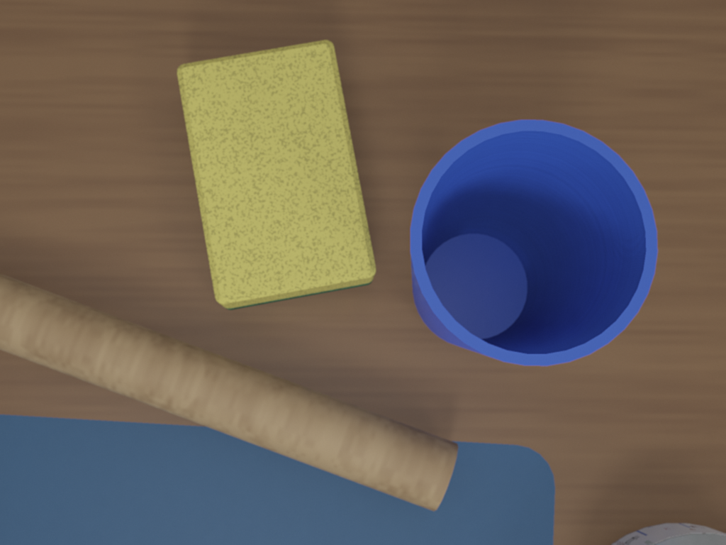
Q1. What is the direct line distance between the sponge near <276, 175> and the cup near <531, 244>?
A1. 3.7 in

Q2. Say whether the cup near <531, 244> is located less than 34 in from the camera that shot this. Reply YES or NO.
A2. YES

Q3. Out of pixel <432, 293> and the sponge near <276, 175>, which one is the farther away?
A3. the sponge near <276, 175>

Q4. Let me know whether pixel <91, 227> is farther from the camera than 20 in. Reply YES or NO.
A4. NO

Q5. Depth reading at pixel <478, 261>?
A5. 14.3 in

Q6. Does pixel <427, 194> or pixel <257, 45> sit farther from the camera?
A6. pixel <257, 45>

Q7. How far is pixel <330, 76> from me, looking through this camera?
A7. 13.7 in

